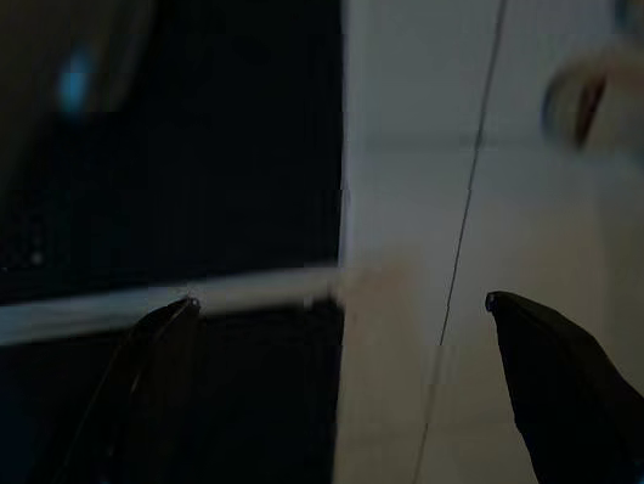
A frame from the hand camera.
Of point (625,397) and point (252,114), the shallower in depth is point (625,397).
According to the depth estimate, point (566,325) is 0.09 metres from the camera.
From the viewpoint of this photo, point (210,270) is 0.62 metres away.
